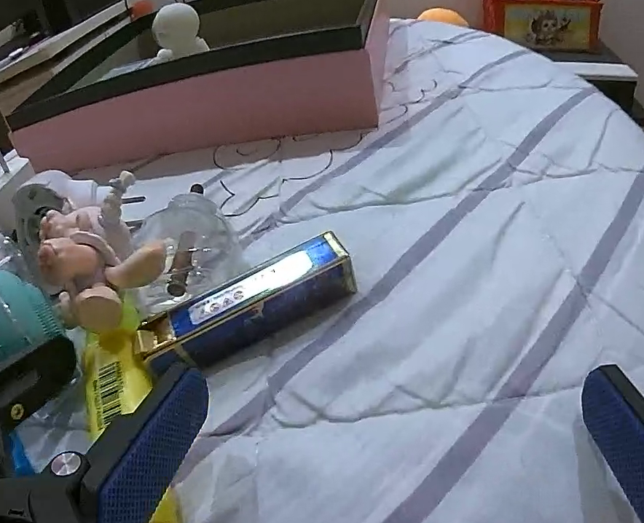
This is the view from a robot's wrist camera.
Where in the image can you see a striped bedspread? (474, 253)
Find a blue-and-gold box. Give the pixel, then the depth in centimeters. (263, 304), 15 cm
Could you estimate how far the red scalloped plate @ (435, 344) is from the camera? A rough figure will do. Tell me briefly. I can't find the red scalloped plate in this picture.
